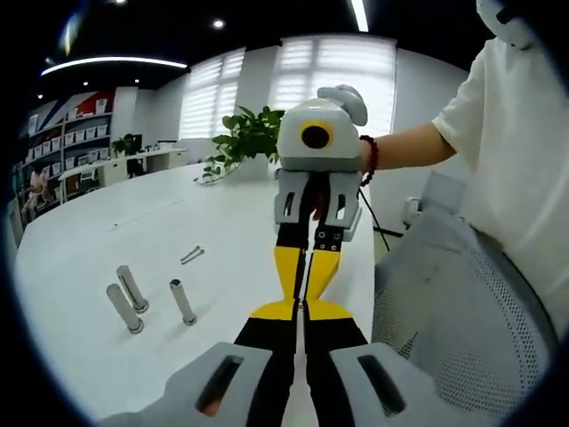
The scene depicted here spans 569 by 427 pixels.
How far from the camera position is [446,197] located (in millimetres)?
1508

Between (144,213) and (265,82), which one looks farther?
(265,82)

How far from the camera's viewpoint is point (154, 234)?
32.1 cm

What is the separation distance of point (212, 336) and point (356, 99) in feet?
0.921

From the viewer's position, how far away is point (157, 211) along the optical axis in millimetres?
422

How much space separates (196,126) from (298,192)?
397.0cm

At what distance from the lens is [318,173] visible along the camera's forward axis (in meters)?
0.178

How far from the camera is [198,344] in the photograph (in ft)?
0.483

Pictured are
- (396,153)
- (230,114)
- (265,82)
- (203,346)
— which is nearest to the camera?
(203,346)

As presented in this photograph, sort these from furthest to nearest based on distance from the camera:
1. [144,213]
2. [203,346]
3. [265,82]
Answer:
[265,82] > [144,213] > [203,346]

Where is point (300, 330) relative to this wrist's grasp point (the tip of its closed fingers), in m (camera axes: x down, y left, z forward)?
(0.074, 0.000, 0.075)

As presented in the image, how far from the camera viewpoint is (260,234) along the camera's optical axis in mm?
394

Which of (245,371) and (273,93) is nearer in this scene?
(245,371)

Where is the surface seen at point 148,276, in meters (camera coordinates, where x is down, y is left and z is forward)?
(0.093, 0.233, 0.215)

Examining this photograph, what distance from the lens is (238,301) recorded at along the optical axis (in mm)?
221

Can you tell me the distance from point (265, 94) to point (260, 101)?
0.456 feet

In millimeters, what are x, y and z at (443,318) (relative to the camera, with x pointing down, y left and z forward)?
(128, -183, 155)

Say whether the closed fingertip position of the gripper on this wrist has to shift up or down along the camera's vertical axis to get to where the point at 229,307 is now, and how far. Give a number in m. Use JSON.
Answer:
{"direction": "down", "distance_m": 0.056}

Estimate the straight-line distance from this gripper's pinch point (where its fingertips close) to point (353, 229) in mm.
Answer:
73

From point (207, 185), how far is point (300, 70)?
2391 millimetres

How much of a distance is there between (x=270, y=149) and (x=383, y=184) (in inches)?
68.40

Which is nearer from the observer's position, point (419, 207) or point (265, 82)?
point (419, 207)

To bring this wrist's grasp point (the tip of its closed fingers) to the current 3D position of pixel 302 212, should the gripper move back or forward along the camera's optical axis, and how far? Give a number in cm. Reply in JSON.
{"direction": "forward", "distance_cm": 4.7}

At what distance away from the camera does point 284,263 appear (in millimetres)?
137

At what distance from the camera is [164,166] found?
2.622m

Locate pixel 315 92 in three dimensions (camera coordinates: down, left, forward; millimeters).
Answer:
(-1660, -241, 2098)

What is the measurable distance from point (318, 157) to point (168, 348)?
25.2 cm
